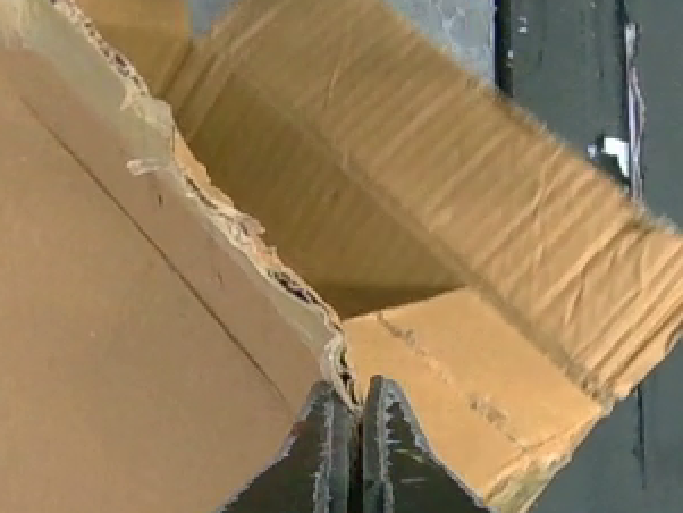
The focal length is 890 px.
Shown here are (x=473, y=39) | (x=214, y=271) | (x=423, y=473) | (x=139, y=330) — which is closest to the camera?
(x=423, y=473)

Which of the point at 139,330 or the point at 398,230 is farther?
the point at 398,230

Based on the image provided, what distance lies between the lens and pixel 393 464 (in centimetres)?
10.6

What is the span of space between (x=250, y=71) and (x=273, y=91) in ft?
0.038

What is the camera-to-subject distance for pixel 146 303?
0.177 meters

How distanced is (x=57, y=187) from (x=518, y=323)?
0.474 feet

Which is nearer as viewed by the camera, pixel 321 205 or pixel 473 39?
pixel 321 205

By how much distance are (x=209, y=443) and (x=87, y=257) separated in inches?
1.85

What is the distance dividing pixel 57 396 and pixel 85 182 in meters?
0.051

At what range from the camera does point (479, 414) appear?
0.219 metres

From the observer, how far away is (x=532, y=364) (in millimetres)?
252

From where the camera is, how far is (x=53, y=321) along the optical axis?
0.643ft

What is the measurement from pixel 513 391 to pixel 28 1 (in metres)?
0.149

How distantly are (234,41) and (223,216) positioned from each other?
183mm

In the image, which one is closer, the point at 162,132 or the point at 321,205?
the point at 162,132

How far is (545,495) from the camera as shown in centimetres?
39.5

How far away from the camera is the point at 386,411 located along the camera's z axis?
12.8cm

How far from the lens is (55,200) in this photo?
0.610 feet

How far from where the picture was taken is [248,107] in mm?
313

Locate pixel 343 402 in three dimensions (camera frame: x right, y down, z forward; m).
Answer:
(0.000, 0.022, 0.134)

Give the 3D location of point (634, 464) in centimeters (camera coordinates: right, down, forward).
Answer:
(13.5, 9.6, 40.3)

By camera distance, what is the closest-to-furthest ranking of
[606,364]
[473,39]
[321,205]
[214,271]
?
[214,271] → [606,364] → [321,205] → [473,39]

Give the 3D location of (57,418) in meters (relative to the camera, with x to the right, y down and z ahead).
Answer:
(-0.063, 0.036, 0.198)
